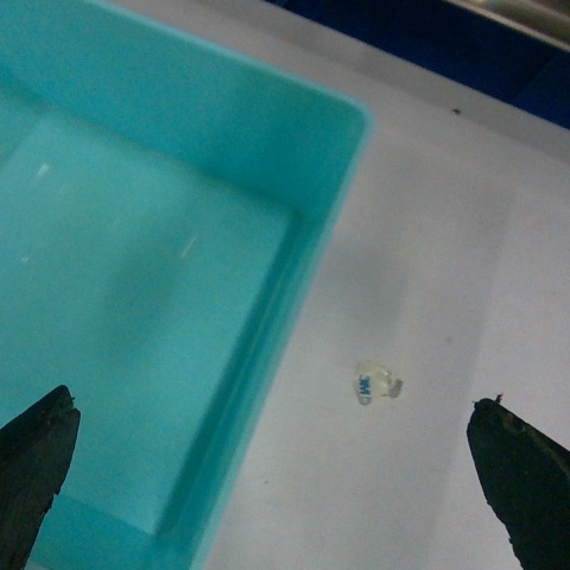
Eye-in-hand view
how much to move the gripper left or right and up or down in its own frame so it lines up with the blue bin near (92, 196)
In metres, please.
0.102 left, 0.029 down

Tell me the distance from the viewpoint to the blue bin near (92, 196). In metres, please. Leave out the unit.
0.308

